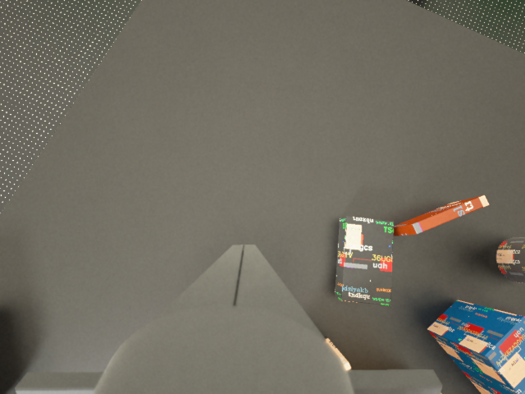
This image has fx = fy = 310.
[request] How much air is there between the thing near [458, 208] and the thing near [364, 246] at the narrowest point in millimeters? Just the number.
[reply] 8
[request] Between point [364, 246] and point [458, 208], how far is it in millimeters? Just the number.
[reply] 104
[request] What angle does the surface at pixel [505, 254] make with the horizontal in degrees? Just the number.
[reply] 90
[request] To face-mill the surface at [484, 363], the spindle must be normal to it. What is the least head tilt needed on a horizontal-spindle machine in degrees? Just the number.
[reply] 0
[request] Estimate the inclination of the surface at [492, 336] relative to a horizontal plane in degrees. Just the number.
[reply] 90
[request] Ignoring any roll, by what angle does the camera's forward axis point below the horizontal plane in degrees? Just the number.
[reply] 80
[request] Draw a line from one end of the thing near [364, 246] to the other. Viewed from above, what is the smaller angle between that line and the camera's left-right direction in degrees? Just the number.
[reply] 84
